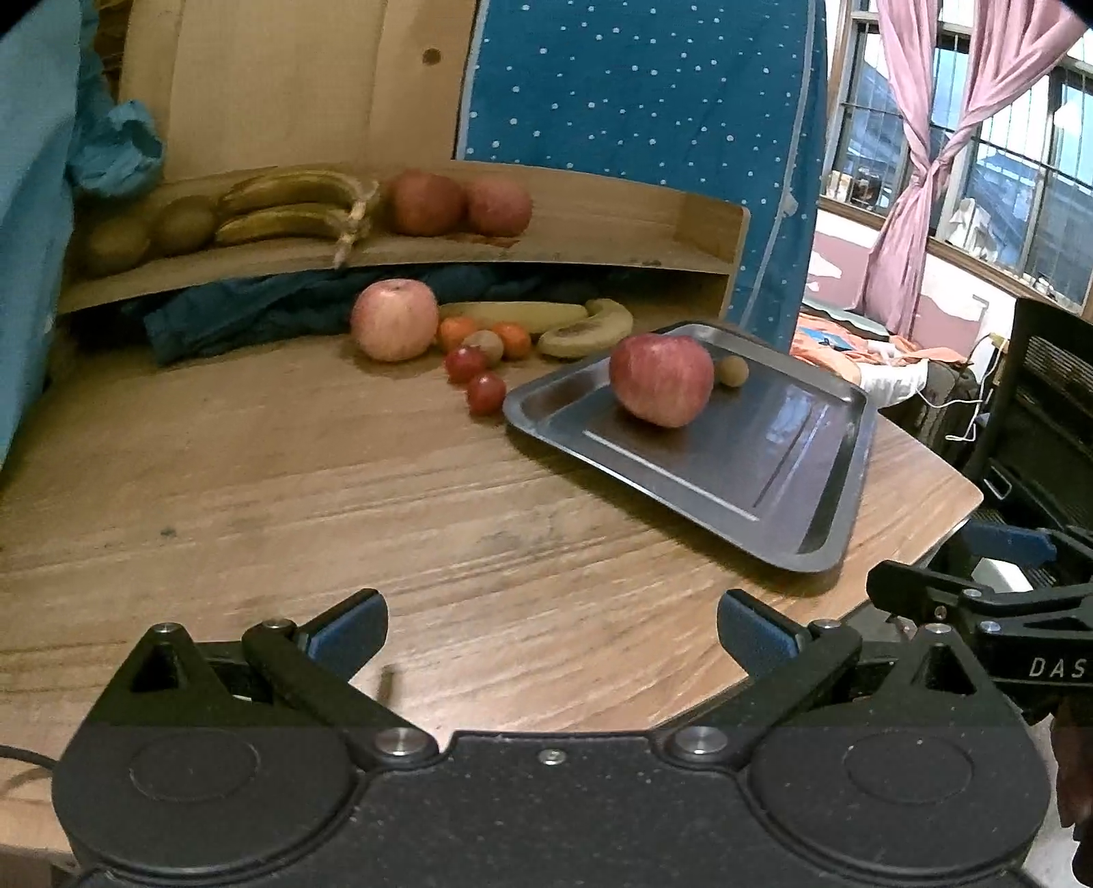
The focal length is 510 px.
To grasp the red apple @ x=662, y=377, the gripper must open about 6.3 cm.
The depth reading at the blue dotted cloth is 47.7 cm.
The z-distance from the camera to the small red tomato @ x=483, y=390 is 29.4 cm.
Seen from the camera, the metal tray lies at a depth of 30.0 cm.
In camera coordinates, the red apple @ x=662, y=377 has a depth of 28.6 cm.
